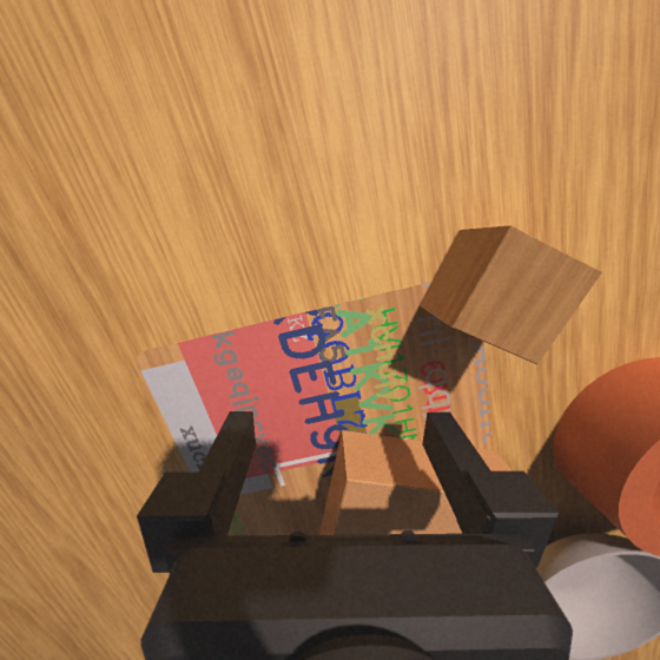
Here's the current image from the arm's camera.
vertical aim offset for the bowl at x=604, y=593, gripper frame: down by 19.0cm
lateral and vertical gripper move to the spot at x=648, y=289: right by 18.9cm; up by 6.7cm
planar fingertip move to the block at x=508, y=289: right by 7.1cm; up by 7.7cm
horizontal and vertical TCP correction for the spot at x=427, y=354: right by 5.7cm; up by 2.6cm
left-right and up-down from the tool axis to the spot at x=383, y=91: right by 2.2cm; up by 16.5cm
the bowl at x=604, y=593 forward distance from tips along the approach axis: 2.0cm
the spot at x=648, y=289 ahead of fingertips along the gripper's pointing direction: 3.8cm
